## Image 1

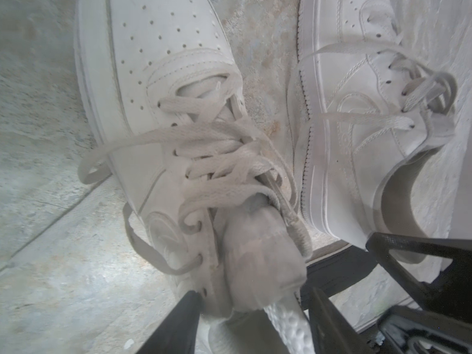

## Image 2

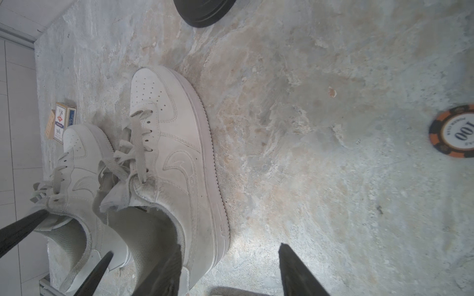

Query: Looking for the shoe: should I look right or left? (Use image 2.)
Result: Left
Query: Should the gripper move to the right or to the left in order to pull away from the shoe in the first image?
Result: Left
